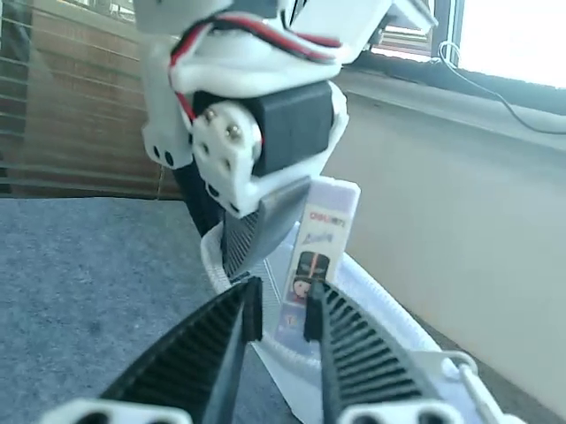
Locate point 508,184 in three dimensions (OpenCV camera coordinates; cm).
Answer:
(23.6, -3.1, 44.0)

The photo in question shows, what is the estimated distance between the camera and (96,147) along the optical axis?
2.102 feet

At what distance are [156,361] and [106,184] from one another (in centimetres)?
65.0

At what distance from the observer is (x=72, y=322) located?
330 mm

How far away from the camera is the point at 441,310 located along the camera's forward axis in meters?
0.50

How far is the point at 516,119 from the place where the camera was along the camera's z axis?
0.40m

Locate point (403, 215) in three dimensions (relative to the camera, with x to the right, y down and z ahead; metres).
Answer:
(0.149, 0.003, 0.540)

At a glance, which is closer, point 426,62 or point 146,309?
point 146,309

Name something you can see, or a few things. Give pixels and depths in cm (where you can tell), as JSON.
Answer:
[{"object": "pouch", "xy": [376, 296]}, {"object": "small white block", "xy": [318, 250], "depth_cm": 14.5}]

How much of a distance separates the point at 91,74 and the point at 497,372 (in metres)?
0.68

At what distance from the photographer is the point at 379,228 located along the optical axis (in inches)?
22.44

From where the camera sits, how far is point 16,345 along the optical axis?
290mm

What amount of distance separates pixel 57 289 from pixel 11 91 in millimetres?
361

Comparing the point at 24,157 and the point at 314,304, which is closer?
the point at 314,304

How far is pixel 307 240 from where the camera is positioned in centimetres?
14.5

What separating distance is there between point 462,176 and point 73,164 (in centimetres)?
57.2

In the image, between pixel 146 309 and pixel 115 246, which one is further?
pixel 115 246

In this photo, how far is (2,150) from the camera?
0.58 m
